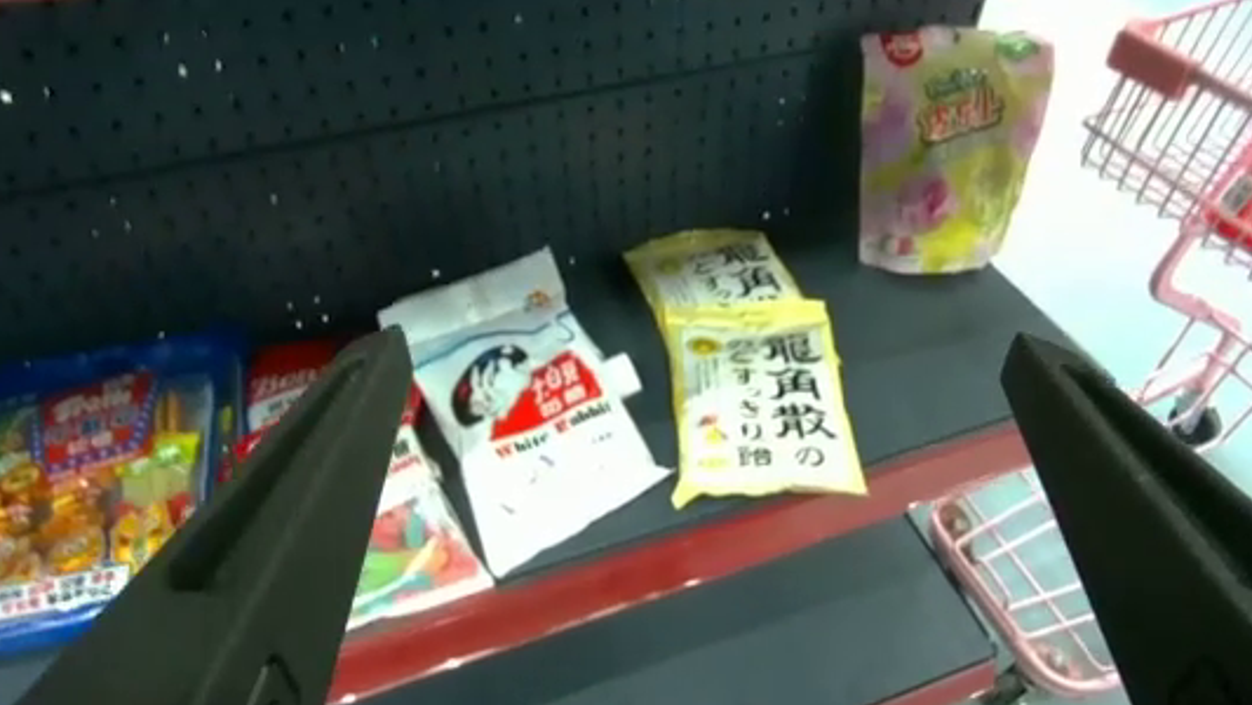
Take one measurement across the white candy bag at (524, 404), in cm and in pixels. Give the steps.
Real size: about 14.2 cm
Edges: (449, 438), (625, 359)
Size in the image = sqrt((625 - 449)^2 + (438 - 359)^2) = 193 px
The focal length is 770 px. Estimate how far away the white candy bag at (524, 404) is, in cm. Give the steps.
Depth = focal length * real size / size in the image = 770 * 14.2 / 193 = 56.7 cm
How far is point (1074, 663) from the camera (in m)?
0.876
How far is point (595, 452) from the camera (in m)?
0.530
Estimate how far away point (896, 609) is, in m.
0.914
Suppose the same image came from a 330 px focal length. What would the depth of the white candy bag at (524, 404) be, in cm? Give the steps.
Depth = focal length * real size / size in the image = 330 * 14.2 / 193 = 24.3 cm
